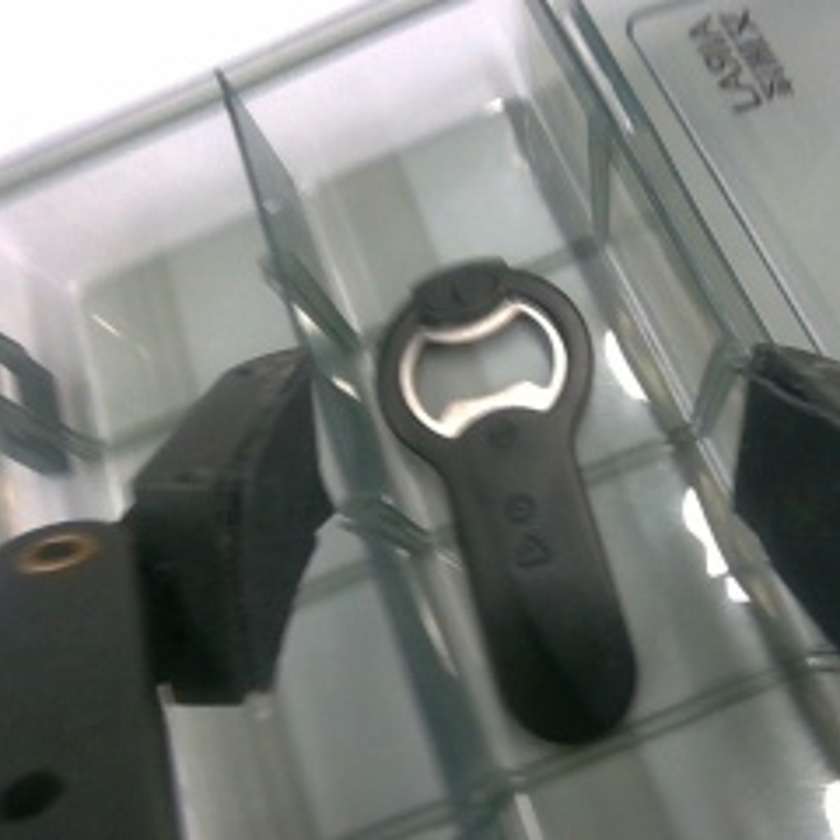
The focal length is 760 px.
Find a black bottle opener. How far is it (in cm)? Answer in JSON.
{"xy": [498, 439], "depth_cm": 15.5}
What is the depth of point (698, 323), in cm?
16.3
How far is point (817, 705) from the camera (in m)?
0.137
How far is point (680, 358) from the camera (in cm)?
16.1
